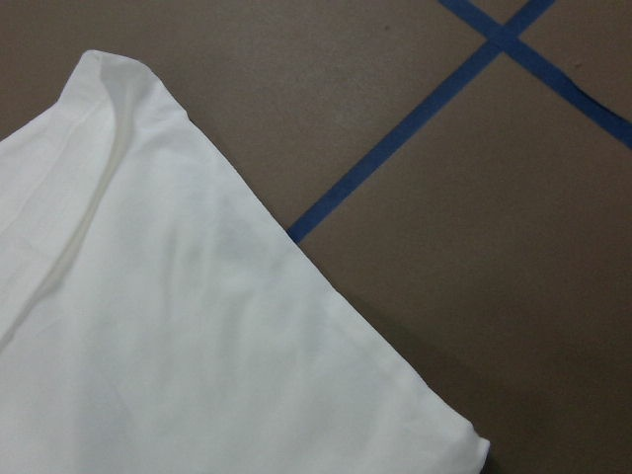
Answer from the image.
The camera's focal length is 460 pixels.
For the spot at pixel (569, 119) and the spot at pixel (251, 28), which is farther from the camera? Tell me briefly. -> The spot at pixel (251, 28) is further.
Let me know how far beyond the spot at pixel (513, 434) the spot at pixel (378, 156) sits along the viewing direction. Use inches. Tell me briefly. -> My estimate is 1.6 inches.
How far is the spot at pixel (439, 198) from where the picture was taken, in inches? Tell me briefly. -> Close to 9.0 inches.
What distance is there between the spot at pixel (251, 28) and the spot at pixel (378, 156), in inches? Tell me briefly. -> Best guess: 4.7 inches.
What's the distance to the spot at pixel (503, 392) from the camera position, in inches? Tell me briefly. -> 8.1 inches, roughly.
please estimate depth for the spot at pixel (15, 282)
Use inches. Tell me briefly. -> It's roughly 11.2 inches from the lens.
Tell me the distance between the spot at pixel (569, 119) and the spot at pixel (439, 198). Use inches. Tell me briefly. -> ~2.8 inches
